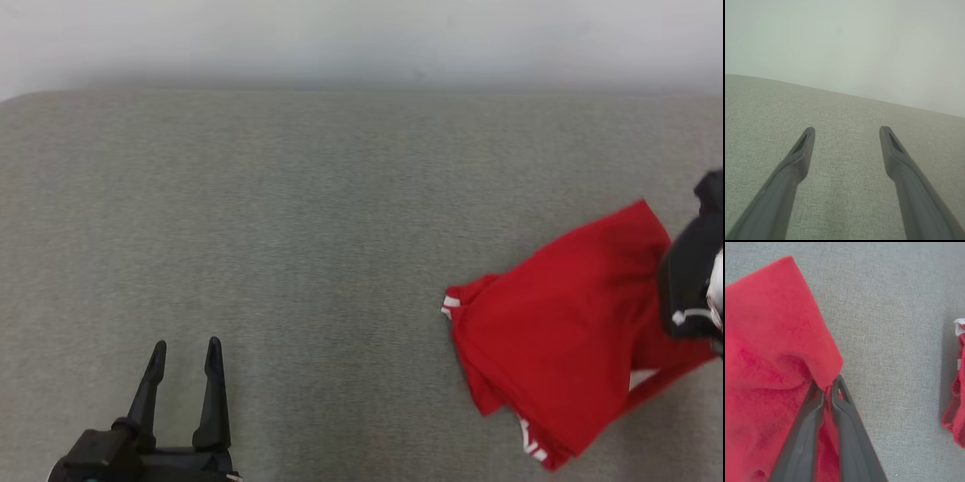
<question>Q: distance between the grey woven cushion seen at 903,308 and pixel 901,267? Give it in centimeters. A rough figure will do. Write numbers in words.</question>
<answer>Six centimetres.</answer>
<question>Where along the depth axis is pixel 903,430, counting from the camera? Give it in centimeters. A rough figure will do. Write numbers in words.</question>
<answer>Twenty centimetres.</answer>
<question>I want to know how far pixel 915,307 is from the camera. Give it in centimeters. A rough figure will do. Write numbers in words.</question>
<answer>Twenty-three centimetres.</answer>
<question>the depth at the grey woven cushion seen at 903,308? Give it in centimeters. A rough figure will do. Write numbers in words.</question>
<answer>Twenty-three centimetres.</answer>
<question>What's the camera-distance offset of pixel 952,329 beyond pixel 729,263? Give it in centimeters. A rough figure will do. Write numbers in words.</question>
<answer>Six centimetres.</answer>
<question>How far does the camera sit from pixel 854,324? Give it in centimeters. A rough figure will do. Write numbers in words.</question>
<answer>Twenty centimetres.</answer>
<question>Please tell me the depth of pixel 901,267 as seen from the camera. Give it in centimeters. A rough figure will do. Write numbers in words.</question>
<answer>Twenty-four centimetres.</answer>
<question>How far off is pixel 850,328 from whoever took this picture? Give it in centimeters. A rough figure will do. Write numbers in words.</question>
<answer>Twenty centimetres.</answer>
